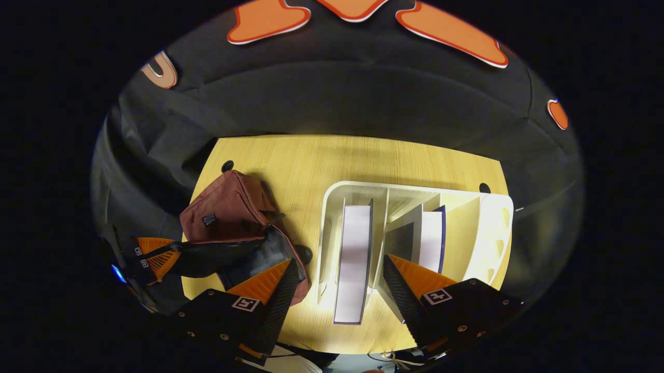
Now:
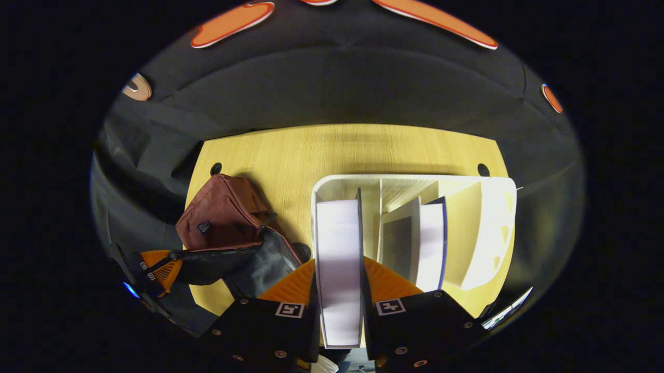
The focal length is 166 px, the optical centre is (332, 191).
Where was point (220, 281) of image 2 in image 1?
[214, 275]
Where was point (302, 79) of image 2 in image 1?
[325, 89]
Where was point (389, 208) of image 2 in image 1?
[392, 219]
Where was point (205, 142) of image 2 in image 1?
[219, 139]
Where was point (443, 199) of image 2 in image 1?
[443, 208]
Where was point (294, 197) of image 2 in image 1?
[302, 201]
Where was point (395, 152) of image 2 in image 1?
[401, 166]
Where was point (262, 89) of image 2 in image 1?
[286, 95]
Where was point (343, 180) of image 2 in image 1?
[354, 186]
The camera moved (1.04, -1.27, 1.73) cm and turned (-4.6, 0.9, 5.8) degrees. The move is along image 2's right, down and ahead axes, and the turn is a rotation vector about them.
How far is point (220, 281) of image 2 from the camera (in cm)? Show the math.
In image 1: (214, 275)
Lens distortion: too large to triangulate
Estimated depth ≈ 32.4 cm
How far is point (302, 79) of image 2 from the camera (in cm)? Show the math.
In image 1: (325, 89)
Lens distortion: too large to triangulate
Estimated depth ≈ 20.0 cm
